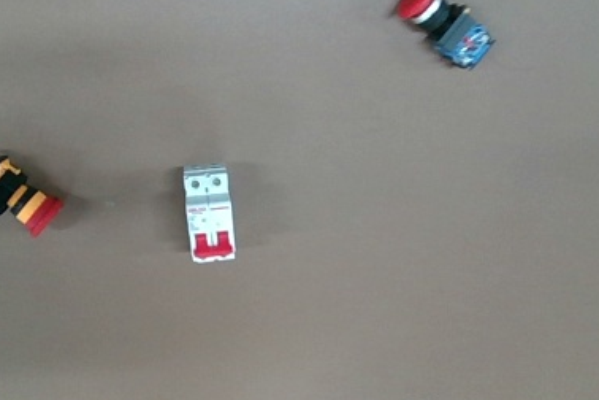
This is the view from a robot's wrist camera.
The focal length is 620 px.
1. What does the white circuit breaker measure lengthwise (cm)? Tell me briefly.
Roughly 7.8 centimeters at its longest.
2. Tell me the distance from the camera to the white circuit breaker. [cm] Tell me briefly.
Maybe 50.0 centimeters.
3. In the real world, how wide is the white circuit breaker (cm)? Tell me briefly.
Approximately 3.6 centimeters.
